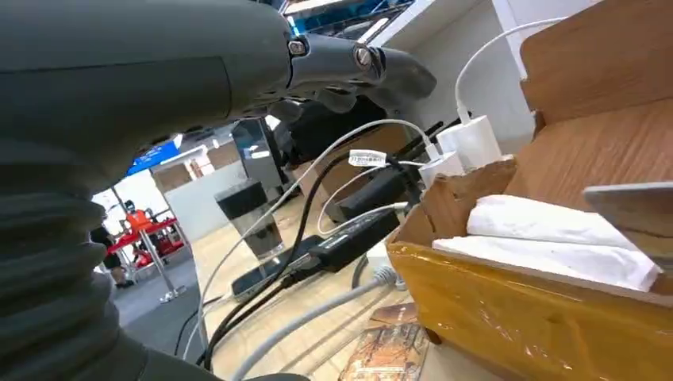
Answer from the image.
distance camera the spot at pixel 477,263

13 cm.

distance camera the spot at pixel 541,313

11 cm.

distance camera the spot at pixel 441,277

15 cm.

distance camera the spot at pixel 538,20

33 cm.

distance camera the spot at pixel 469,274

14 cm.

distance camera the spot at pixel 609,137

18 cm.

